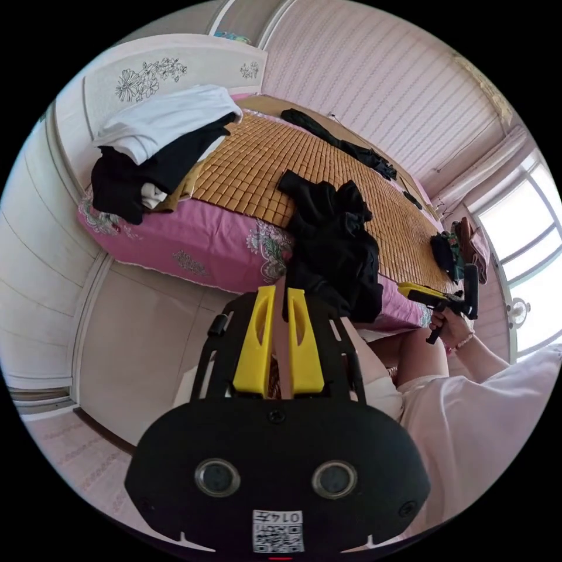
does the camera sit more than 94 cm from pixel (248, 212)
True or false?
False.
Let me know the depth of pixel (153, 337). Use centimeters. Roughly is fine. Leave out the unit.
71
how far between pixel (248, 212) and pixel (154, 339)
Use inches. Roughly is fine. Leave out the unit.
32
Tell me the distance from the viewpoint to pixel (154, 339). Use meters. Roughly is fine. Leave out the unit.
0.71
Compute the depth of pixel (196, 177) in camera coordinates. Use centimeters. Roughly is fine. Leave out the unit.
38
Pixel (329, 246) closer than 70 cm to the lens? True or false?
True.
